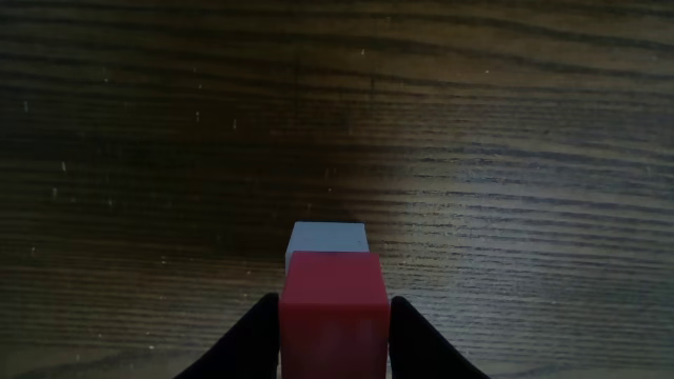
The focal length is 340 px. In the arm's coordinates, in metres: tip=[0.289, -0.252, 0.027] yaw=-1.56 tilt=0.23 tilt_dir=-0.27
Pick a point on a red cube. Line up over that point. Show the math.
Red cube: pixel (335, 328)
Going straight down, the gripper lands at: (330, 316)
Offset right in the picture ≈ 0.001 m
Offset up in the picture ≈ 0.009 m (as if seen from straight overhead; perspective puts the point's pixel below the landing spot)
Picture right, in the arm's axes = (cos(yaw), sin(yaw)) = (cos(-1.56), sin(-1.56)) = (0.011, -1.000)
Picture up, in the arm's axes = (-sin(yaw), cos(yaw)) = (1.000, 0.011)
Move = offset right × picture right + offset up × picture up = 0.001 × (0.011, -1.000) + 0.009 × (1.000, 0.011) = (0.009, -0.001) m
Target = tip + move = (0.289, -0.252) + (0.009, -0.001) = (0.298, -0.253) m
Length of the move = √(0.009² + (-0.001)²) = 0.009 m
Already lined up (within 0.02 m)? 0.009 < 0.02, so yes
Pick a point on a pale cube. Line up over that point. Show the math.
Pale cube: pixel (329, 237)
Going straight down, the gripper lands at: (330, 316)
Offset right in the picture ≈ -0.001 m
Offset up in the picture ≈ 0.015 m
Picture right, in the arm's axes = (cos(yaw), sin(yaw)) = (cos(-1.56), sin(-1.56)) = (0.011, -1.000)
Picture up, in the arm's axes = (-sin(yaw), cos(yaw)) = (1.000, 0.011)
Move = offset right × picture right + offset up × picture up = -0.001 × (0.011, -1.000) + 0.015 × (1.000, 0.011) = (0.015, 0.001) m
Target = tip + move = (0.289, -0.252) + (0.015, 0.001) = (0.304, -0.251) m
Length of the move = √(0.015² + 0.001²) = 0.015 m
Already lined up (within 0.02 m)? 0.015 < 0.02, so yes
